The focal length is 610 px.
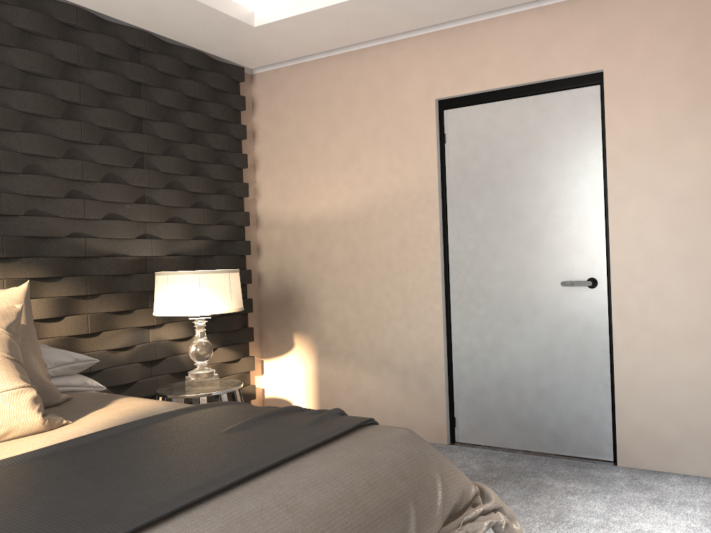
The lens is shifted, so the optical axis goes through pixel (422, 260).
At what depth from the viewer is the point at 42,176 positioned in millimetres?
2966

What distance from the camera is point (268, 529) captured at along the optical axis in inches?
51.6

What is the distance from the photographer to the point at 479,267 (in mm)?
3634

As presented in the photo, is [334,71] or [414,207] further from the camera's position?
[334,71]

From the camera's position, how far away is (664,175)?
309 cm

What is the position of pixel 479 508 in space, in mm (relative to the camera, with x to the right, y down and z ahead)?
(181, 797, 1962)

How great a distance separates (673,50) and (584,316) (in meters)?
1.43

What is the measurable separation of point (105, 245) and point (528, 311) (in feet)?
7.71

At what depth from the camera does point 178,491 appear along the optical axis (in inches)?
53.7

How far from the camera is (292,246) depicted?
4244 millimetres

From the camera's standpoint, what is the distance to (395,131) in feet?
12.6

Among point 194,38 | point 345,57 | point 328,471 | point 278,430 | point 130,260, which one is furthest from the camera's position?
point 345,57

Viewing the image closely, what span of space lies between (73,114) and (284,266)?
1.61 metres

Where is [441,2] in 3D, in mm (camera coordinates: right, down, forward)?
(105, -1386, 3280)

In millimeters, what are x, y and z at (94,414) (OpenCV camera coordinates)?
(-1136, 534, 2115)

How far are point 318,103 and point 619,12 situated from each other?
1.98 m

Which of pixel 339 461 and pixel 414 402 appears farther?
pixel 414 402

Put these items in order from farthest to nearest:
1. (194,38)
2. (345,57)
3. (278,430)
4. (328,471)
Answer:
1. (345,57)
2. (194,38)
3. (278,430)
4. (328,471)

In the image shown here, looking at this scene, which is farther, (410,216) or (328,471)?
(410,216)

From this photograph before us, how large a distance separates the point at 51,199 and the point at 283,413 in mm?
1878

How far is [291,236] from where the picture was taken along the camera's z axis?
4248mm

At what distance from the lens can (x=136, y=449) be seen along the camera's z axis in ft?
5.39

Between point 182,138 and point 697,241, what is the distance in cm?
298
